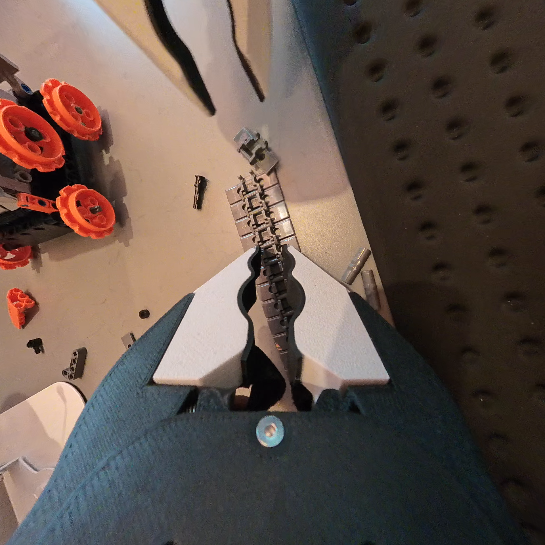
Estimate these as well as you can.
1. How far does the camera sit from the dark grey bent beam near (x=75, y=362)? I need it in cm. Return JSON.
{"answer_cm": 21.3}
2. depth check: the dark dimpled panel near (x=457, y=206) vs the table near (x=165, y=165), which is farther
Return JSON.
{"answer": "table"}
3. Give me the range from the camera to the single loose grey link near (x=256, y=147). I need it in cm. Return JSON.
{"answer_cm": 15.4}
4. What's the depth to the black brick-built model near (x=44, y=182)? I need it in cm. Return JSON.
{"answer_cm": 17.0}
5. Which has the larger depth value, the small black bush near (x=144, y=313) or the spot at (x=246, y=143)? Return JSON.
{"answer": "small black bush near (x=144, y=313)"}
